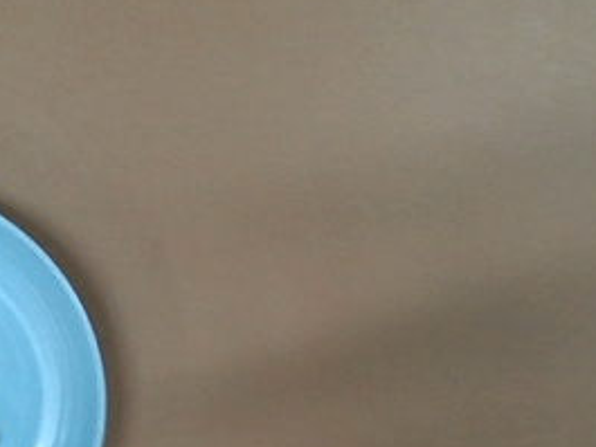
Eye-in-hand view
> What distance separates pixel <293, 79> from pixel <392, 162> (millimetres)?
61 millimetres
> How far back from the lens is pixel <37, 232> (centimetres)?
40.0 centimetres
